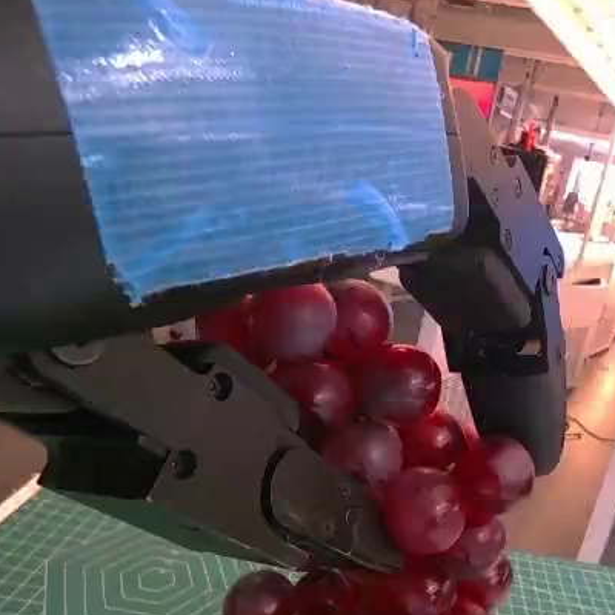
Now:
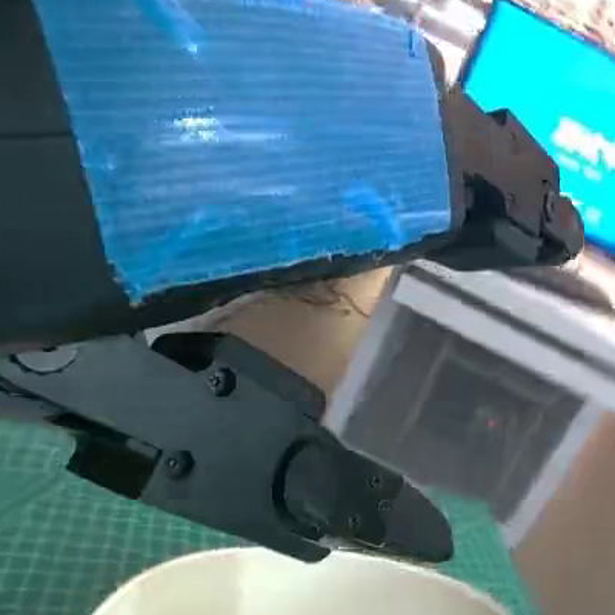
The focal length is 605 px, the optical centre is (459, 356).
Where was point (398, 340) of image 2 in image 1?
out of view
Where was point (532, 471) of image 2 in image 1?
out of view
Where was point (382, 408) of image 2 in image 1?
out of view
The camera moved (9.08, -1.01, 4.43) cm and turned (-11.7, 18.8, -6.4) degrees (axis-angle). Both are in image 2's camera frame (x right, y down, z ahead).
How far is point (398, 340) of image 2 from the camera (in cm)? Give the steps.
Match in image 1: out of view, so can't triangulate
Depth by eye ≈ 129.9 cm
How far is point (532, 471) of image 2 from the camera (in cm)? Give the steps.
Match in image 1: out of view, so can't triangulate
Depth by eye ≈ 135.6 cm
